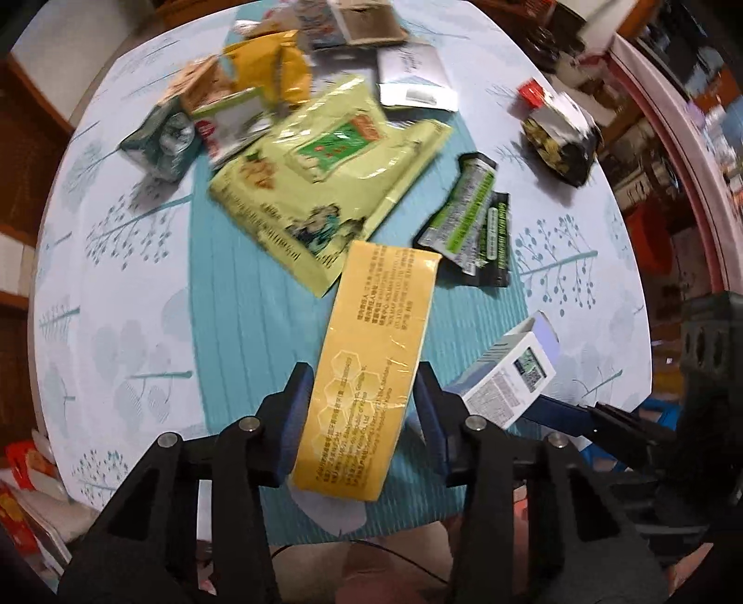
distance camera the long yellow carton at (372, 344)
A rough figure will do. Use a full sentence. The camera sees the long yellow carton at (372, 344) at a depth of 5 inches.
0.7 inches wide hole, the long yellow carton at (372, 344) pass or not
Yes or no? no
